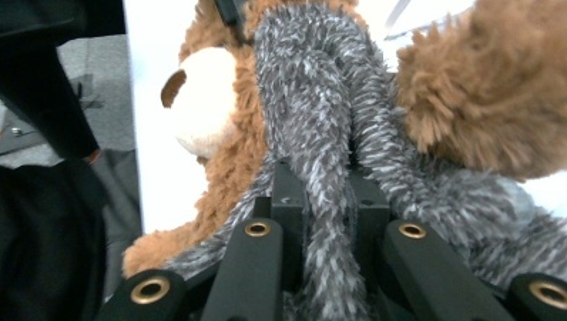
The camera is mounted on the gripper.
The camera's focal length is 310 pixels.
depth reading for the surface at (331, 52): 0.111 metres
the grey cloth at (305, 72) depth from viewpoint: 0.097 metres
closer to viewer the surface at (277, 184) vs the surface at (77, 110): the surface at (277, 184)
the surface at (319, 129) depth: 0.087 metres
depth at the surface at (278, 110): 0.098 metres
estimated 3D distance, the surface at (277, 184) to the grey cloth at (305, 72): 0.038 metres
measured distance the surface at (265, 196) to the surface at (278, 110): 0.027 metres
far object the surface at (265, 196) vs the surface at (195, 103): the surface at (195, 103)
